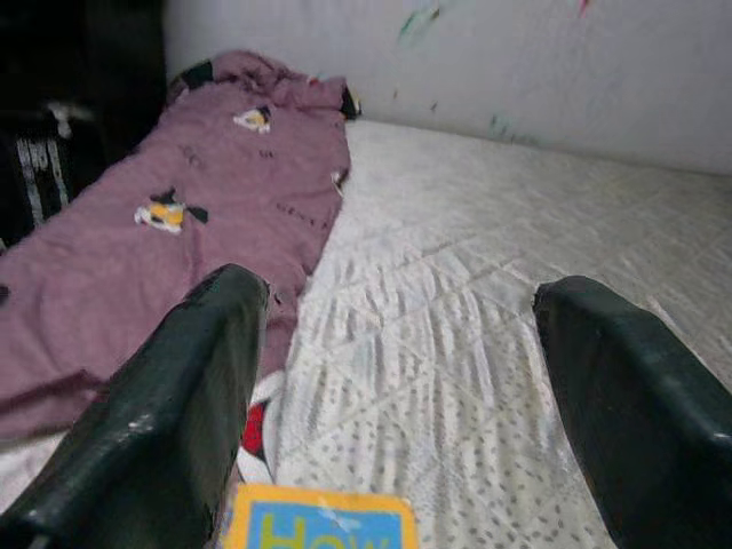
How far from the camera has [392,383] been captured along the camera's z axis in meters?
0.554

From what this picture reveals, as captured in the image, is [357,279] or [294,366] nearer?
[294,366]

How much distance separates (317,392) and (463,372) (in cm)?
18.6

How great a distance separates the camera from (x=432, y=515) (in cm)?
43.1

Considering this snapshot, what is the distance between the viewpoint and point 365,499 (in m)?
0.425

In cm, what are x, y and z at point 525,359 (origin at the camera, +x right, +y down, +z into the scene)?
(21.1, 11.8, 62.0)

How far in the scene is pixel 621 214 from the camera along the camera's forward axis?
1.077 m

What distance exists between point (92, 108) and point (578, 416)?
1.247 m

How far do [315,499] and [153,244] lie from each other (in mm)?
452

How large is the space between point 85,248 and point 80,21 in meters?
0.586

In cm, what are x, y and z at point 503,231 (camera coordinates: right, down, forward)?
(26.9, -7.7, 91.5)

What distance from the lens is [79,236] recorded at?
682 mm

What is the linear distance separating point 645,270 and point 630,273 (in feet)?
0.152

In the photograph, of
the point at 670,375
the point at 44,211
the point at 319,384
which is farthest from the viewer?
the point at 44,211

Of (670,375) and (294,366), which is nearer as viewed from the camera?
(670,375)

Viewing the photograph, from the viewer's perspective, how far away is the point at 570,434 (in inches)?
3.46

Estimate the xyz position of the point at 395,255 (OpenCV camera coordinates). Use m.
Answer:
(0.048, -0.025, 0.790)

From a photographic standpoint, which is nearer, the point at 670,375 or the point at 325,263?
the point at 670,375

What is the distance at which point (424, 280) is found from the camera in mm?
740

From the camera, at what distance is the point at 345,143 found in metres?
1.115

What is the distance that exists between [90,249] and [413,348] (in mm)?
473

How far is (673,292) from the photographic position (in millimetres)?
818

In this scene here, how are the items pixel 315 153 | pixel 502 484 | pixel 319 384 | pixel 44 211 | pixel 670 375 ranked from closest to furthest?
pixel 670 375, pixel 502 484, pixel 319 384, pixel 315 153, pixel 44 211
